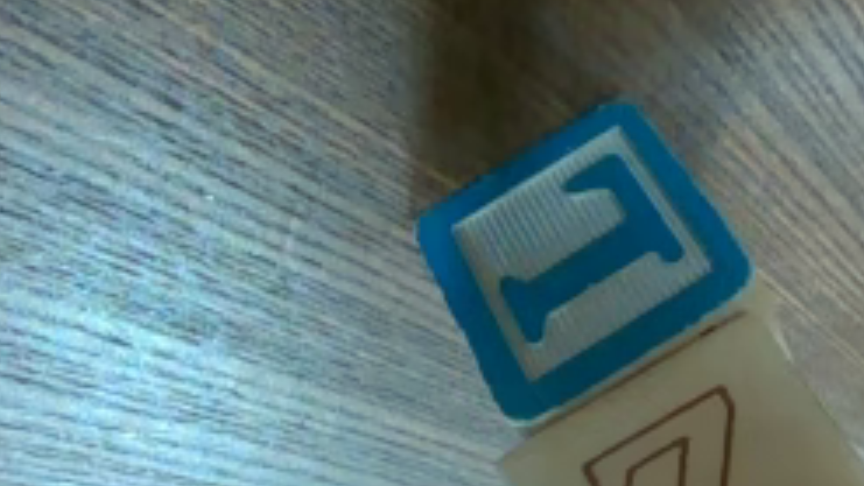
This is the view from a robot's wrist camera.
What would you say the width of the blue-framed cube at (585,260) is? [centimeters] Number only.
2.9

